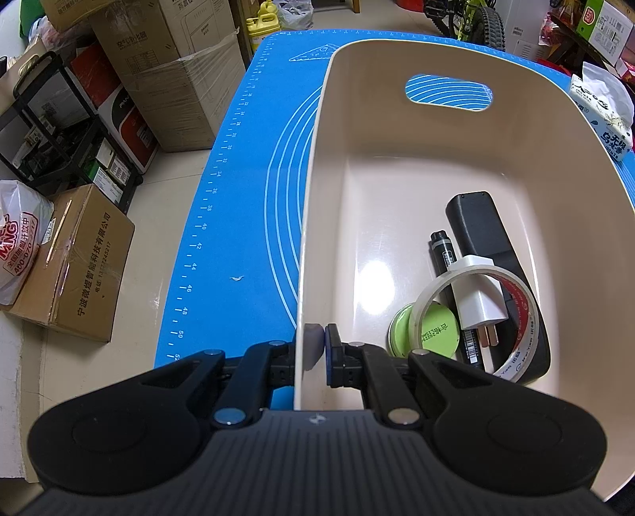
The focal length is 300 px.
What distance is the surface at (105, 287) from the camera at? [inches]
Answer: 26.9 inches
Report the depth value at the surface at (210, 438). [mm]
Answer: 52 millimeters
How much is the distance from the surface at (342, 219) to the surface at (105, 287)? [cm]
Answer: 77.6 centimeters
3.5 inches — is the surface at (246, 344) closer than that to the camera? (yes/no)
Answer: no
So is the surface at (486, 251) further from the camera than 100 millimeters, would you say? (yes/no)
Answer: yes
